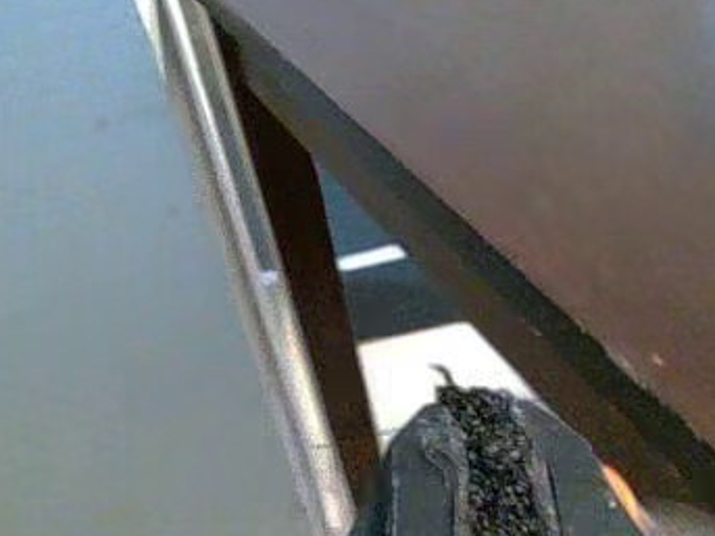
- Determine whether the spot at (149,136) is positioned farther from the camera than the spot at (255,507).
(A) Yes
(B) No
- B
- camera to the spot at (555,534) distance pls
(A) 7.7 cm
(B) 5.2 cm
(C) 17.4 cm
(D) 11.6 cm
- A
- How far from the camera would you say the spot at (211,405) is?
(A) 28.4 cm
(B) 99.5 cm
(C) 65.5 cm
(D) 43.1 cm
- C
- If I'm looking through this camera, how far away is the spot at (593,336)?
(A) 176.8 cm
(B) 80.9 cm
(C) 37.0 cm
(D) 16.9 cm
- D
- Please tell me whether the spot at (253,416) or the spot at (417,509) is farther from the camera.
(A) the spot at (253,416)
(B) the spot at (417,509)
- A
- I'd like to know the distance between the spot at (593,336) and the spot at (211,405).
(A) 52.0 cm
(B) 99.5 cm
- A
